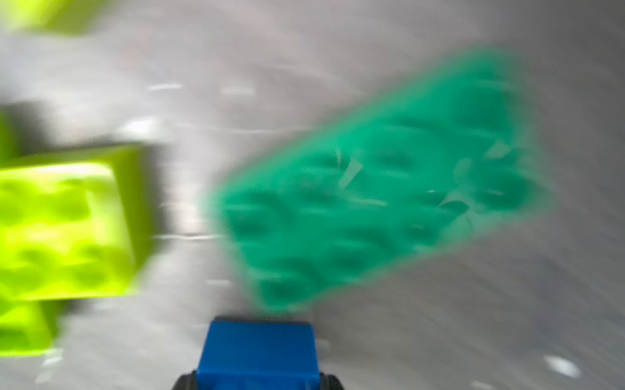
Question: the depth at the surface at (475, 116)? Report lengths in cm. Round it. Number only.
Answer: 7

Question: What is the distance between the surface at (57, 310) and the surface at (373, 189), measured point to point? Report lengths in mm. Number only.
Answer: 98

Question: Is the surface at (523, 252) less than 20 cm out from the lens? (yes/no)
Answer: Yes.

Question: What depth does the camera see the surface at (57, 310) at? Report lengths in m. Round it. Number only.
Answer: 0.09

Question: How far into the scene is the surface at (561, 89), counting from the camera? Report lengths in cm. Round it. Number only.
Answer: 9

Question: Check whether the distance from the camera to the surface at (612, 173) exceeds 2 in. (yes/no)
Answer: Yes.

